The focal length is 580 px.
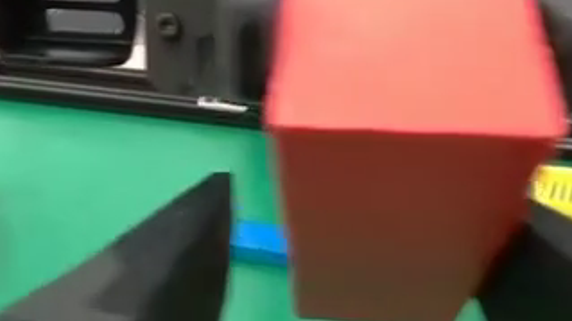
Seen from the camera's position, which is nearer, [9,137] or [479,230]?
[479,230]

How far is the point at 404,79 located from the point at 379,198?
0.62 inches

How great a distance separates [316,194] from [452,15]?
26mm

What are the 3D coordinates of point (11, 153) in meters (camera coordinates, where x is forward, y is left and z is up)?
(0.515, 0.242, 0.007)

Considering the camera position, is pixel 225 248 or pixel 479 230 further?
pixel 225 248

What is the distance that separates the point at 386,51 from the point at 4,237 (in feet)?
1.401

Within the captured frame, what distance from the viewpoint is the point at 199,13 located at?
0.128 meters

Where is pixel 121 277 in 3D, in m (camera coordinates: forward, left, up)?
(0.068, 0.019, -0.013)

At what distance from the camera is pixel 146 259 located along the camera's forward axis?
73 millimetres

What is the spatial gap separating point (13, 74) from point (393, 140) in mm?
633

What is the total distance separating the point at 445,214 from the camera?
0.073 meters

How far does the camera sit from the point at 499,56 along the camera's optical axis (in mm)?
62

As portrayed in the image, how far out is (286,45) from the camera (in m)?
0.065

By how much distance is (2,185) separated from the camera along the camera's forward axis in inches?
18.74

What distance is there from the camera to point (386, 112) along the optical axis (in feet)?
0.198

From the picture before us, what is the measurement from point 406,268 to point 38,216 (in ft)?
1.364

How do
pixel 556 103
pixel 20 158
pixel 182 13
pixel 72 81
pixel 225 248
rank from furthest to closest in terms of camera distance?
1. pixel 72 81
2. pixel 20 158
3. pixel 182 13
4. pixel 225 248
5. pixel 556 103

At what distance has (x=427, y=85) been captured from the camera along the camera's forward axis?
0.202ft

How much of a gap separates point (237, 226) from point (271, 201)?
5.6cm

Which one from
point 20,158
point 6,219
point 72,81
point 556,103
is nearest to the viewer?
point 556,103

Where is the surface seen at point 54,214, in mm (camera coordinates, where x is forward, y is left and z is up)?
(450, 177, -41)

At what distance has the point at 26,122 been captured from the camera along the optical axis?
0.556 meters

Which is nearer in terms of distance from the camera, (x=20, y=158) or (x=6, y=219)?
(x=6, y=219)
